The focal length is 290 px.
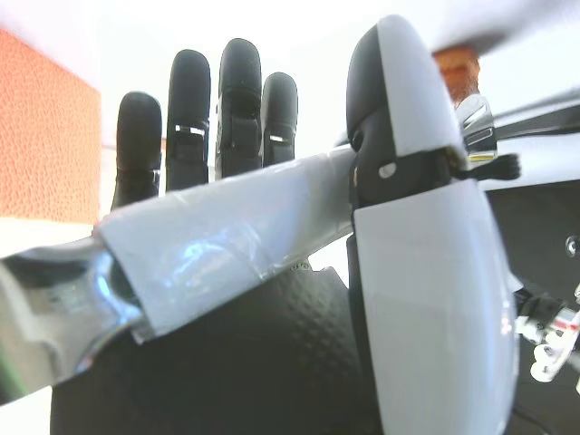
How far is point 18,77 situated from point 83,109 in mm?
48

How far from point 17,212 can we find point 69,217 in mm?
35

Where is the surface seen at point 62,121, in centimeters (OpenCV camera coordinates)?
(-15.4, -7.5, 18.6)

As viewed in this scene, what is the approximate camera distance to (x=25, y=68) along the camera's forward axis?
159 mm

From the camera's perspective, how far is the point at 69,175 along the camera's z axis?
19.1 cm

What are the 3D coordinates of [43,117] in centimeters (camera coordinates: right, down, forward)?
(-15.6, -7.3, 17.1)

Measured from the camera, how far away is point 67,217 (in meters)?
0.189

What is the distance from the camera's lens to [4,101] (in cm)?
14.8

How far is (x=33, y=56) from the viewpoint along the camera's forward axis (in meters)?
0.163

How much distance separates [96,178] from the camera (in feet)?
0.711

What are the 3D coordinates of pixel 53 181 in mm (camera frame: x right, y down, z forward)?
(-153, -33, 178)

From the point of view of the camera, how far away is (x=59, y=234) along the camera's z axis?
0.183 metres

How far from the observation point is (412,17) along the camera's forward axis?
14.4 cm

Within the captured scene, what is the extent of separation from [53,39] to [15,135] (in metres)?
0.060

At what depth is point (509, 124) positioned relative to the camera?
258 millimetres
